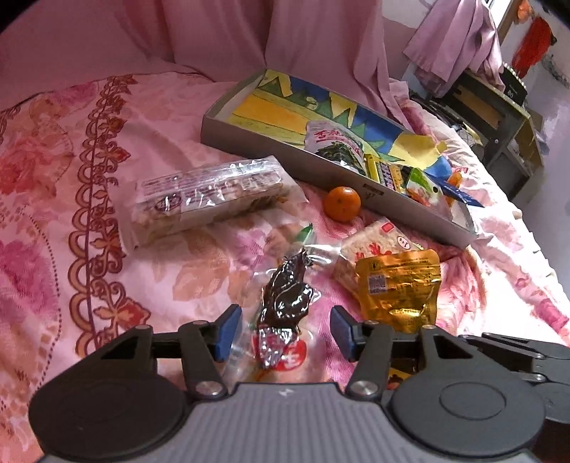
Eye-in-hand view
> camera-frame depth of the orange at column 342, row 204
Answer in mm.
238 mm
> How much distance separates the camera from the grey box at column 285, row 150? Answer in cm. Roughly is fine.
24 cm
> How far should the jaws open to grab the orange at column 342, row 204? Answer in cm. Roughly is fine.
4 cm
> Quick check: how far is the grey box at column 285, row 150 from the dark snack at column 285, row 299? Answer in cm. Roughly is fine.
15 cm
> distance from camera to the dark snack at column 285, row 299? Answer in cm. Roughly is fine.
15 cm
